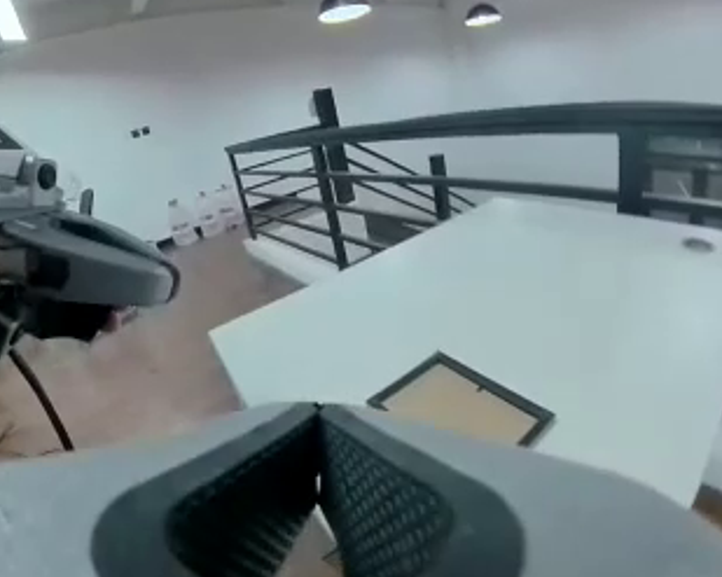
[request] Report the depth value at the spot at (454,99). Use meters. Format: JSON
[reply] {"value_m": 5.46}
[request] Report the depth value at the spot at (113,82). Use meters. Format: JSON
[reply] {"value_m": 2.69}
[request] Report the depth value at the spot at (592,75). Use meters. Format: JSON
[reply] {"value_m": 4.16}
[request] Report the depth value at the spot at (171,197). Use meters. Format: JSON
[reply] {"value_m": 3.43}
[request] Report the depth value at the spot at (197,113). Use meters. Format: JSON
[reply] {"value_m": 3.31}
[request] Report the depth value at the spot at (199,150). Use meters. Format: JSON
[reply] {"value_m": 3.45}
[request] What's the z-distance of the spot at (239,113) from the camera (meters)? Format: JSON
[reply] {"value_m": 3.58}
